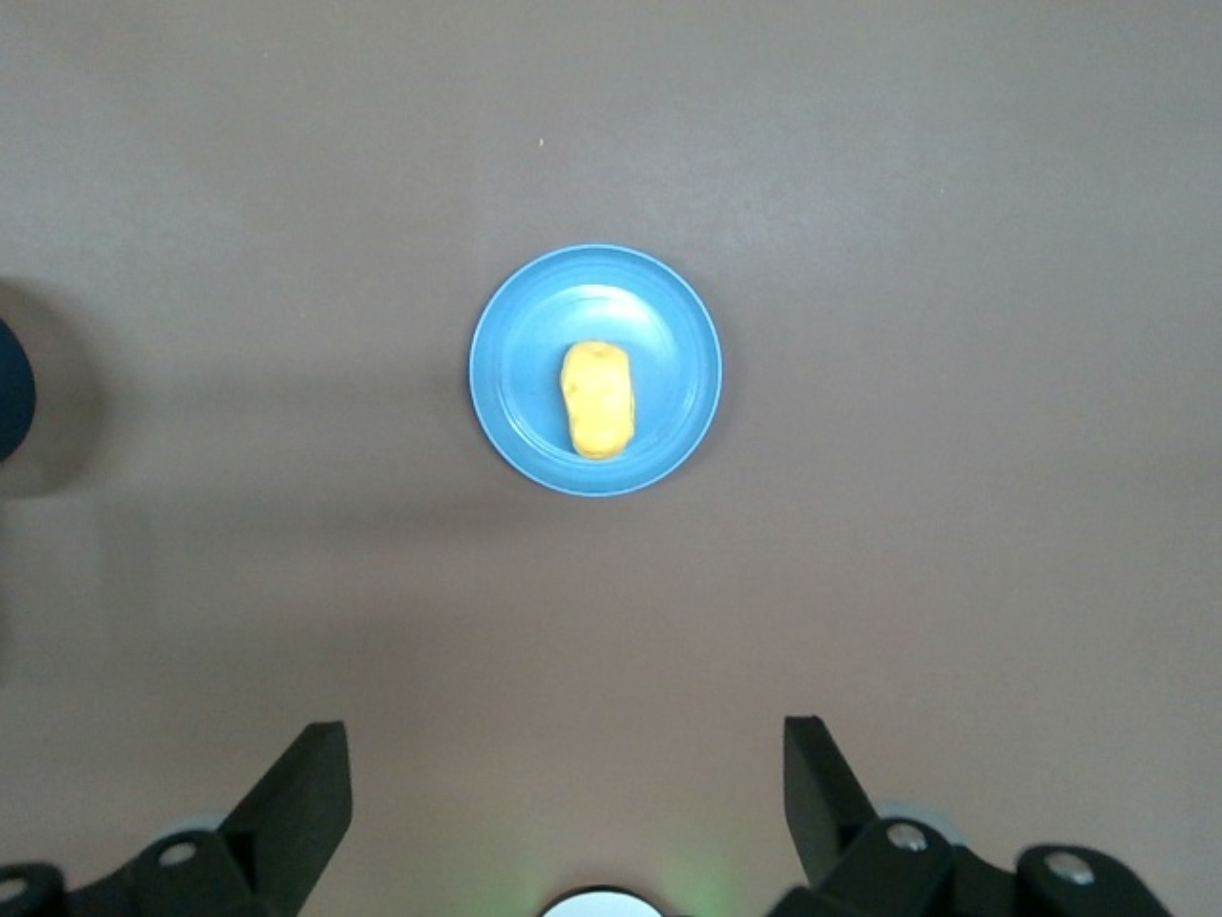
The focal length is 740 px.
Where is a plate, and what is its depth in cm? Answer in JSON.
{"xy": [526, 371], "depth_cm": 59.3}
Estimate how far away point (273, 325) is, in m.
0.584
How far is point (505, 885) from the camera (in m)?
0.712
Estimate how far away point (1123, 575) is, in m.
0.651
